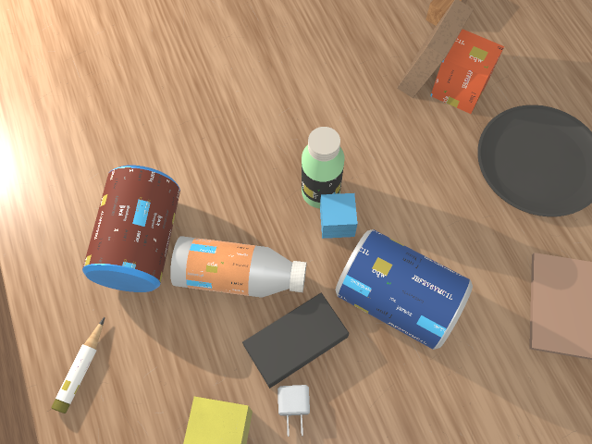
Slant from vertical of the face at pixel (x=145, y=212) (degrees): 59
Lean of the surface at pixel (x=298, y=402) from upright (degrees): 90
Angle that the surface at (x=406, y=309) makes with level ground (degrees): 44
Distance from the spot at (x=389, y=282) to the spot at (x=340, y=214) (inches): 3.9
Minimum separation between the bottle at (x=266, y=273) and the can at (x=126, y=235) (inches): 0.4
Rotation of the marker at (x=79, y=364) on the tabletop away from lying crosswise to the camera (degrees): 70
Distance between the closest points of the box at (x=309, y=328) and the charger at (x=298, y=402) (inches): 0.2
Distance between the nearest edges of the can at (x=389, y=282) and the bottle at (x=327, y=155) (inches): 2.3
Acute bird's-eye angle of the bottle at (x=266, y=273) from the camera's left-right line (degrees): 8
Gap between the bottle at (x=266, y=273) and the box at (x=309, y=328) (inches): 0.4
